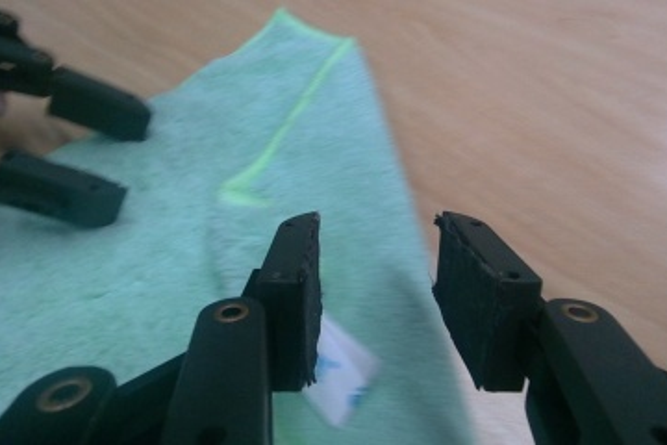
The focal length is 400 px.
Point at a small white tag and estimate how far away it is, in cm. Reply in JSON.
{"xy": [347, 366], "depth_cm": 12.4}
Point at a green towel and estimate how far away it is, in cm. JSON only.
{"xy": [265, 151], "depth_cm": 18.6}
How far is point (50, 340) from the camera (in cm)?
13.0
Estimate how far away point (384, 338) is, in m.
0.13
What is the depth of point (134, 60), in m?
0.24
